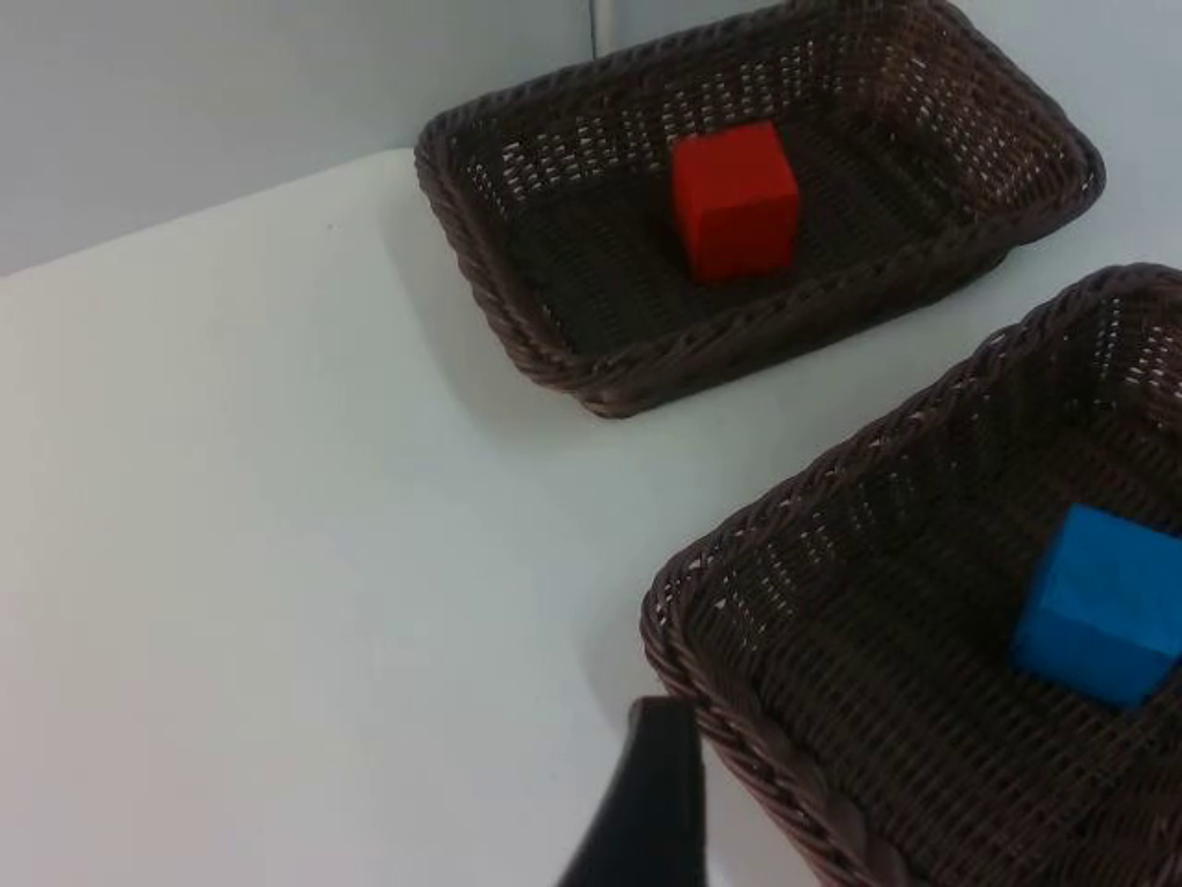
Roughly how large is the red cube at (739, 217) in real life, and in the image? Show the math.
True span ≈ 6.8 cm
Endpoints: (725, 133), (750, 274)
Span in pixels = √((750 - 725)² + (274 - 133)²) = 143 px
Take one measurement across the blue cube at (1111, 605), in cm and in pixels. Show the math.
True span ≈ 6.7 cm
Endpoints: (1080, 691), (1141, 527)
Span in pixels = √((1141 - 1080)² + (691 - 527)²) = 175 px
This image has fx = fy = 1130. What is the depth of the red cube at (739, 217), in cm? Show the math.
Depth = focal length · true span / span in pixels = 1130 · 6.8 / 143 = 53.7 cm
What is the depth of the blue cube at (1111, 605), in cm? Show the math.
Depth = focal length · true span / span in pixels = 1130 · 6.7 / 175 = 43.3 cm
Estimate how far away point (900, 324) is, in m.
0.568
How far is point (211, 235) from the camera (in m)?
0.626
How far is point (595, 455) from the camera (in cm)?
53.4
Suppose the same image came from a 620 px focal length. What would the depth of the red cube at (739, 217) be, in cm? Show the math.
Depth = focal length · true span / span in pixels = 620 · 6.8 / 143 = 29.5 cm
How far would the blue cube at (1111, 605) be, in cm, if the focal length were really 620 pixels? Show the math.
Depth = focal length · true span / span in pixels = 620 · 6.7 / 175 = 23.7 cm
